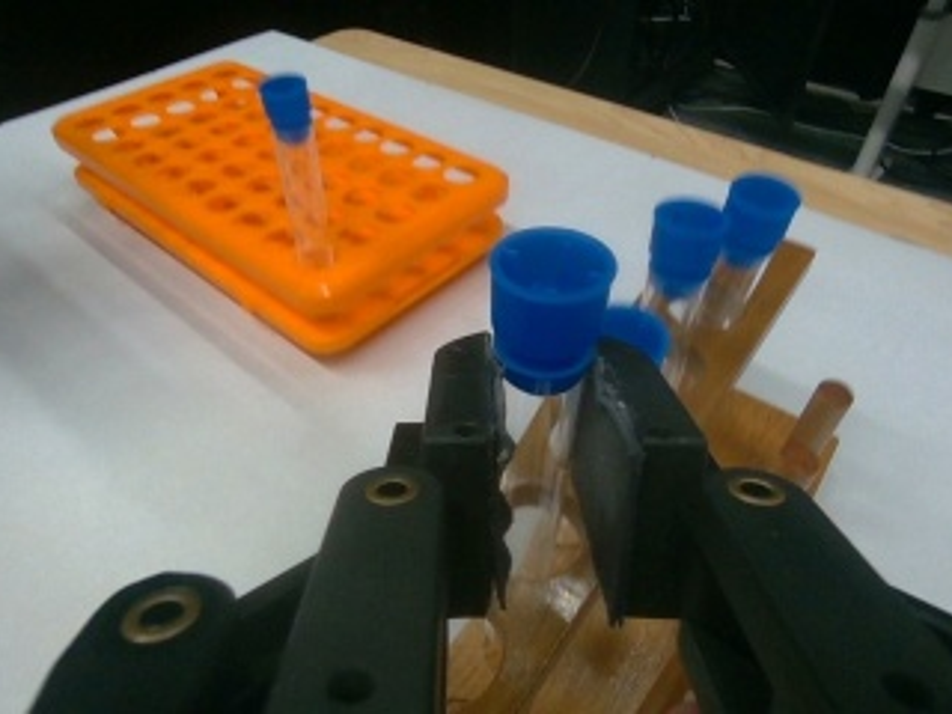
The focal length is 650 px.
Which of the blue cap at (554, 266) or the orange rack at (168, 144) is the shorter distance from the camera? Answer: blue cap
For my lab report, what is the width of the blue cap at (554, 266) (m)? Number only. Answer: 0.012
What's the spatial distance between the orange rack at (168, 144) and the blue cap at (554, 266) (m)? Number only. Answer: 0.332
